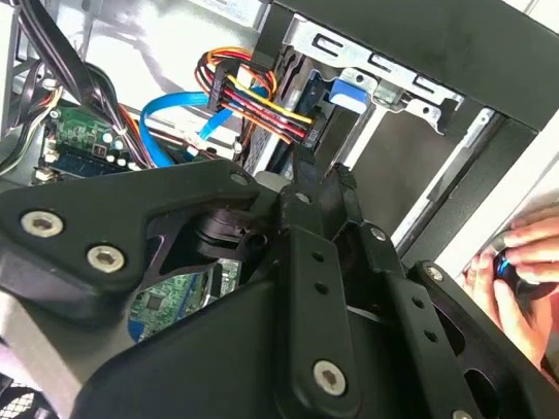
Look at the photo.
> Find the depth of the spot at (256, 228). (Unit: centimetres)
approximately 11.2 cm
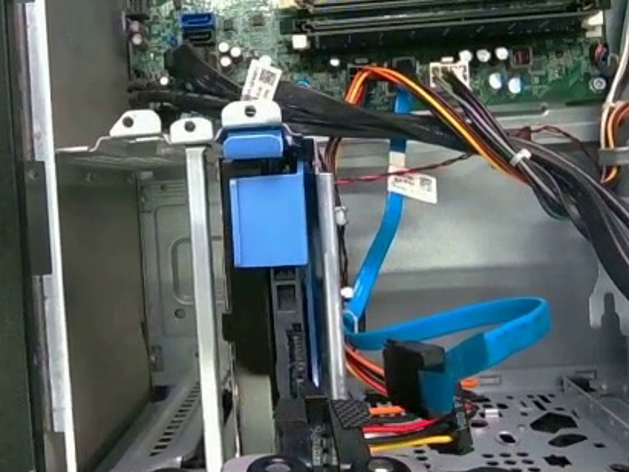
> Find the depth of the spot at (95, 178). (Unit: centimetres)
approximately 25.7 cm
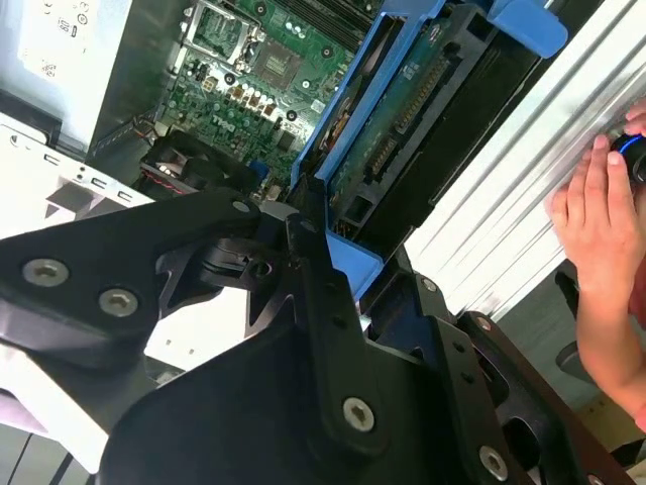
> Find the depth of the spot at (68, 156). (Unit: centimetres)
approximately 31.1 cm
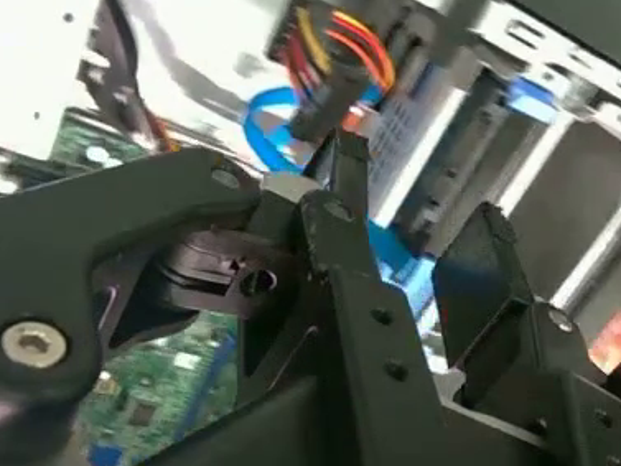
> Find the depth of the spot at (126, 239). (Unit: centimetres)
approximately 8.9 cm
